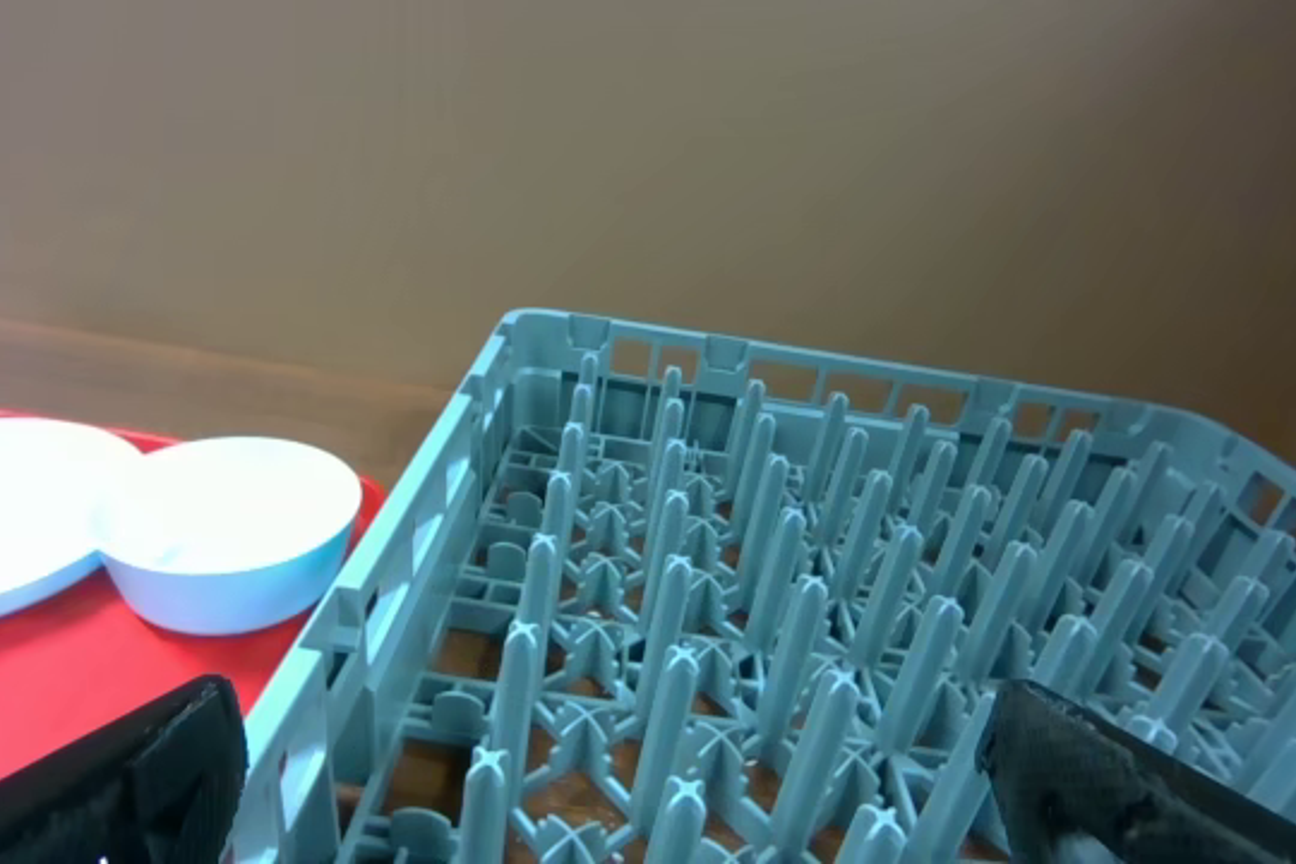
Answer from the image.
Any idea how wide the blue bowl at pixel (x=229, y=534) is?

About 10.3 cm

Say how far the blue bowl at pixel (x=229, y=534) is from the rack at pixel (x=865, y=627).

About 30.7 cm

